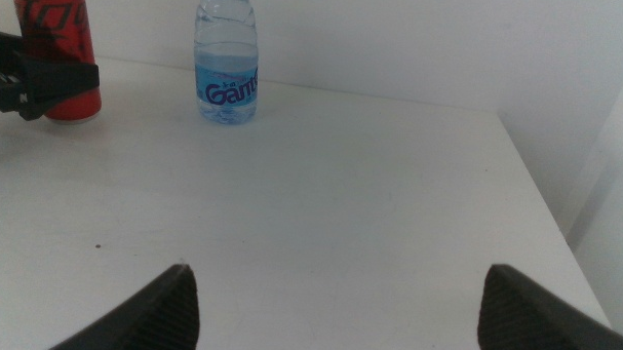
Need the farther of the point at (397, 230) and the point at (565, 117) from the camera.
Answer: the point at (565, 117)
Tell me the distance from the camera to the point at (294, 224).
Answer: approximately 0.387 meters
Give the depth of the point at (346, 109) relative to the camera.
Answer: approximately 0.592 meters
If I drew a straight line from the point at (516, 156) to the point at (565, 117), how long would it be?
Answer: approximately 0.158 meters
